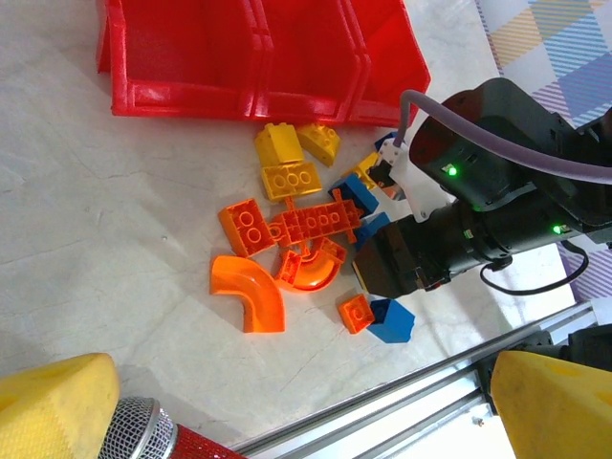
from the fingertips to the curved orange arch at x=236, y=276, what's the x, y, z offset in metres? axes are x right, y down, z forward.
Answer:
(-0.056, 0.004, 0.231)
